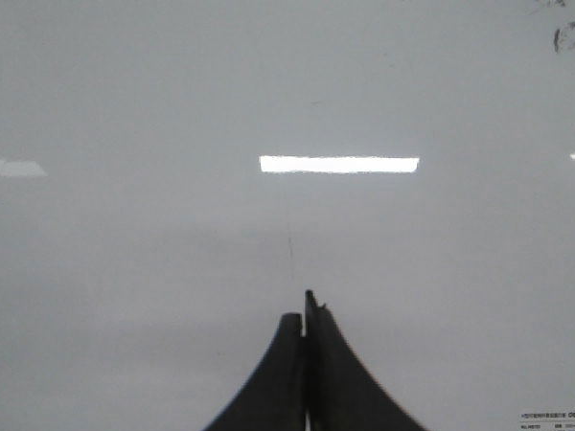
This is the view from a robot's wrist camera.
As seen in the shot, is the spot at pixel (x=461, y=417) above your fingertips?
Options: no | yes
no
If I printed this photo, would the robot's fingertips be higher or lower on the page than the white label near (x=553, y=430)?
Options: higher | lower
higher
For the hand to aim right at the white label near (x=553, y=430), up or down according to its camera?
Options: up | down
down
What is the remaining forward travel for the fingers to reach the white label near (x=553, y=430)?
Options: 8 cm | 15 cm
15 cm
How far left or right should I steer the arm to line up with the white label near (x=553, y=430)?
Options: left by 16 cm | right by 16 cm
right by 16 cm
